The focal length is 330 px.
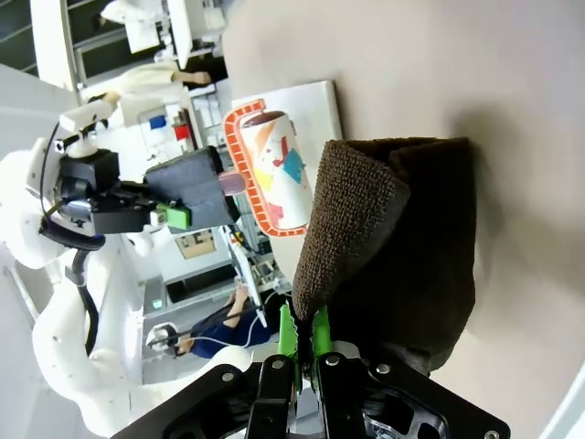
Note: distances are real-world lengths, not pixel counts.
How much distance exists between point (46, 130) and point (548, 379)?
4.47 meters

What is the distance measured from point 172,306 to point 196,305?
0.40 metres

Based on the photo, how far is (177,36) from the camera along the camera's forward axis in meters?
1.40

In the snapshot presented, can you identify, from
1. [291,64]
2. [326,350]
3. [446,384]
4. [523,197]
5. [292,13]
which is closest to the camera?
[326,350]

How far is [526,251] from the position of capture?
0.540ft

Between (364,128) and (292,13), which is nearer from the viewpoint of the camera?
(364,128)

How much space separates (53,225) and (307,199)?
0.30 metres

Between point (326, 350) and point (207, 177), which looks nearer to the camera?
point (326, 350)

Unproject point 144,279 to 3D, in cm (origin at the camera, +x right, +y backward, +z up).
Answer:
(-248.7, -524.0, -88.7)

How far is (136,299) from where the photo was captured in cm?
500.0

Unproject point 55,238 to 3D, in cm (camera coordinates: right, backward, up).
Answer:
(-28.4, -33.0, -1.3)

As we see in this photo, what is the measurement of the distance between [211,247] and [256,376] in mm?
3109

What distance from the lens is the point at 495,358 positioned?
209 mm

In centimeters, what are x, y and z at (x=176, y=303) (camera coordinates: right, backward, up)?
(-181.3, -497.1, -120.2)

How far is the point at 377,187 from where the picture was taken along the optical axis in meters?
0.11

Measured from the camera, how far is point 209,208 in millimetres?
353

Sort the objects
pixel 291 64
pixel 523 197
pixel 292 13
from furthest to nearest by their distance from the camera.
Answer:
pixel 291 64 > pixel 292 13 > pixel 523 197

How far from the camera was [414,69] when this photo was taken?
0.675 ft

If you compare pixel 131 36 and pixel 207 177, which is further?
pixel 131 36

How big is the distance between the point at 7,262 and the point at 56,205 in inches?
96.75

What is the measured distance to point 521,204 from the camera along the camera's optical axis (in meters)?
0.16

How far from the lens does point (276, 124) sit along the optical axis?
0.28 meters

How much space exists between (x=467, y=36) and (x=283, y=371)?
0.20 m
